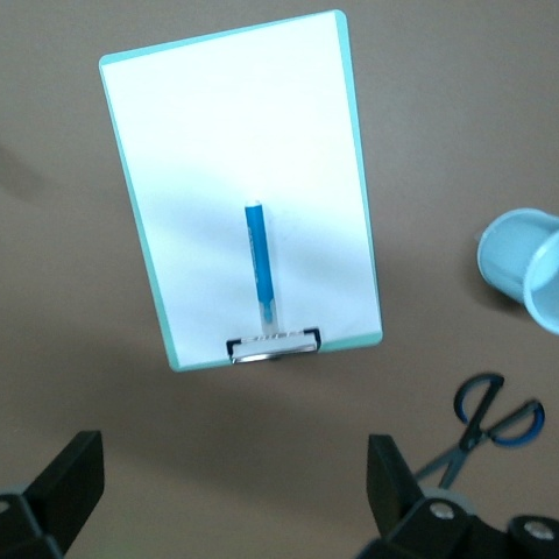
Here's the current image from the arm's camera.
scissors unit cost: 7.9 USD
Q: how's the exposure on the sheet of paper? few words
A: very bright, nearly washed out
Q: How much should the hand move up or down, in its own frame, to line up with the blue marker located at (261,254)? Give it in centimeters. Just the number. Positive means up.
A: +5.4
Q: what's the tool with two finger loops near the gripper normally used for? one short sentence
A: It's used for cutting things like paper.
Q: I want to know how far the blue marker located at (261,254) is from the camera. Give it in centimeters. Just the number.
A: 42.8
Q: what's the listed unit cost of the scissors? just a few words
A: 7.9 USD
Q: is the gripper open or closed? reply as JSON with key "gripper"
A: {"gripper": "open"}
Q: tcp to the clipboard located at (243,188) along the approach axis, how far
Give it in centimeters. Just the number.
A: 27.6
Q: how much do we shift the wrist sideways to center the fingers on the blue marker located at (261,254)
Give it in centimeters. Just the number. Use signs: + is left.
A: -0.6
